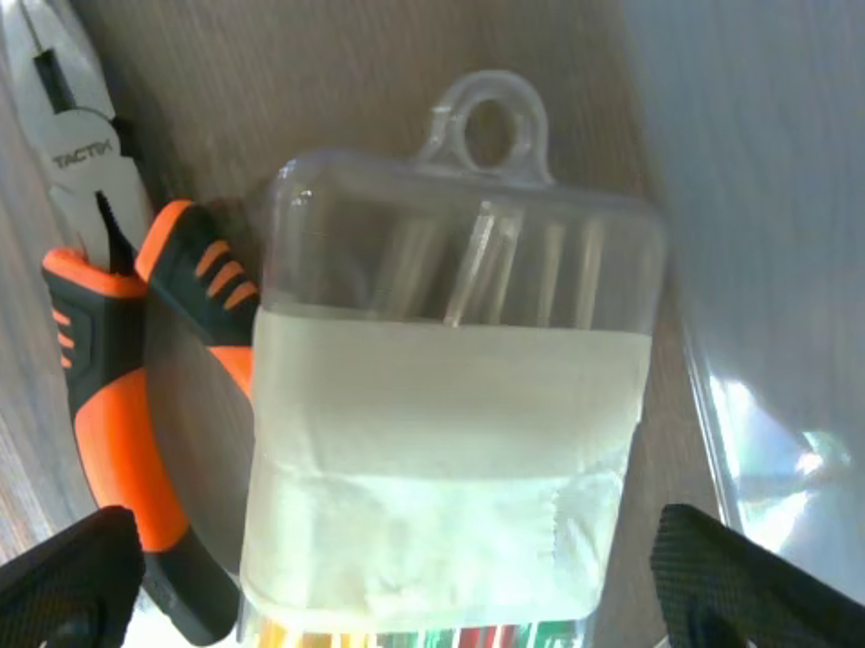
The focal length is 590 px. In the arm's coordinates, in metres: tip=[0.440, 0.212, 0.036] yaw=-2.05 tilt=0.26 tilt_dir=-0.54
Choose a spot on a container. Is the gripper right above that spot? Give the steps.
Container: pixel (462, 285)
Spot straight below the gripper: (386, 536)
Error right in the image ≈ 0.011 m
Error up in the image ≈ 0.041 m
Image right, in the arm's axes = (cos(yaw), sin(yaw)) = (cos(-2.05), sin(-2.05)) = (-0.461, -0.887)
Image up, in the arm's axes = (-sin(yaw), cos(yaw)) = (0.887, -0.461)
Move = error right × image right + error up × image up = 0.011 × (-0.461, -0.887) + 0.041 × (0.887, -0.461) = (0.031, -0.029) m
New position = tip + move = (0.440, 0.212) + (0.031, -0.029) = (0.471, 0.183) m
Length of the move = √(0.031² + (-0.029)²) = 0.042 m
Lined up (within 0.02 m)? 0.042 ≥ 0.02, so no
